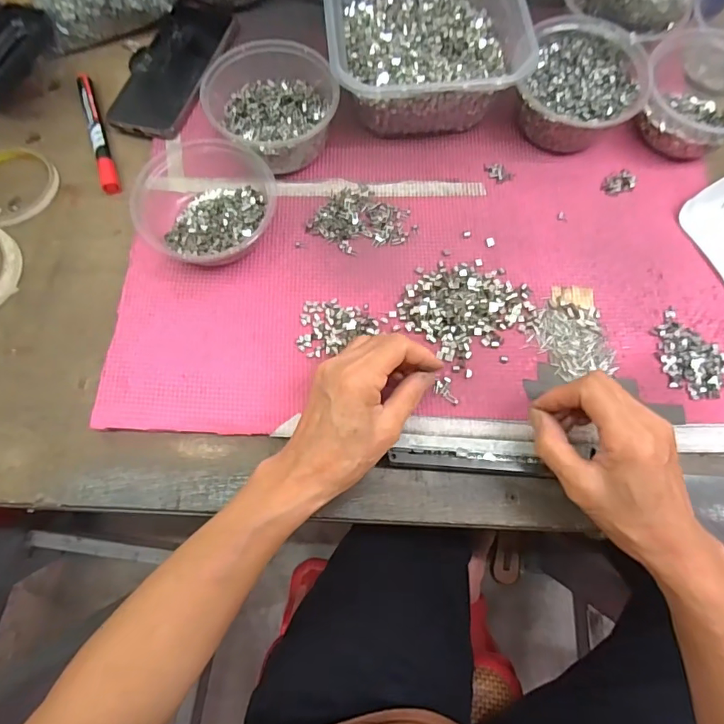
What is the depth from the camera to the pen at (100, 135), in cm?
46.4
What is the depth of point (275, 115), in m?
0.400
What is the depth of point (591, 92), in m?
0.411
